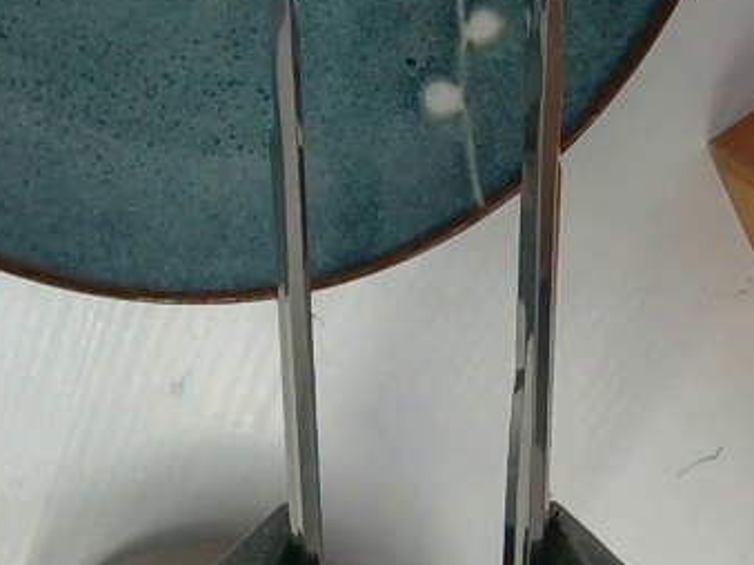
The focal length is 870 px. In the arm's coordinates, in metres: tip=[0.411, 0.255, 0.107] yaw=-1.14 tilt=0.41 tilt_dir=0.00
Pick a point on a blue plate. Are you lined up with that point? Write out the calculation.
Blue plate: pixel (18, 65)
Going straight down, the gripper lands at: (358, 306)
Error right in the picture ≈ -0.069 m
Error up in the picture ≈ 0.064 m
Picture right, in the arm's axes = (cos(yaw), sin(yaw)) = (cos(-1.14), sin(-1.14)) = (0.418, -0.909)
Picture up, in the arm's axes = (-sin(yaw), cos(yaw)) = (0.909, 0.418)
Move = error right × picture right + error up × picture up = -0.069 × (0.418, -0.909) + 0.064 × (0.909, 0.418) = (0.029, 0.089) m
Target = tip + move = (0.411, 0.255) + (0.029, 0.089) = (0.440, 0.344) m
Distance to move = √(0.029² + 0.089²) = 0.094 m
Lined up (within 0.02 m)? 0.094 ≥ 0.02, so no
